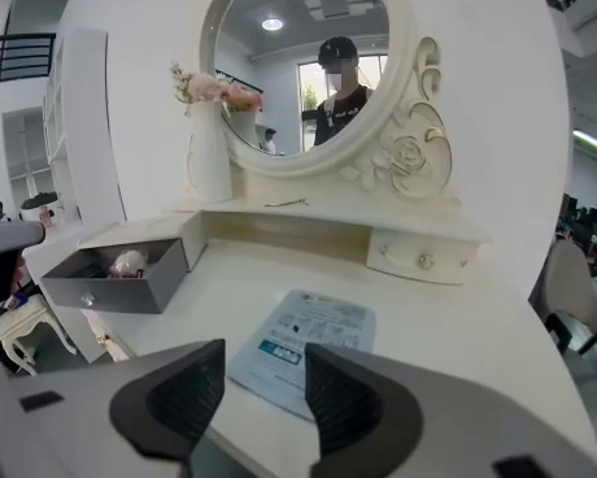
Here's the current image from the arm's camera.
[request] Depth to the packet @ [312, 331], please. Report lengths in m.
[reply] 0.196 m
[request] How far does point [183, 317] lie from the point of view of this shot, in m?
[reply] 0.208 m
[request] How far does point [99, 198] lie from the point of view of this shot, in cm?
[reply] 71.8 cm
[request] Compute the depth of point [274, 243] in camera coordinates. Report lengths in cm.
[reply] 43.5 cm
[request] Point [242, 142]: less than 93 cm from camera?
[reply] yes
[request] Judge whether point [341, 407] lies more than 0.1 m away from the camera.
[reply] no
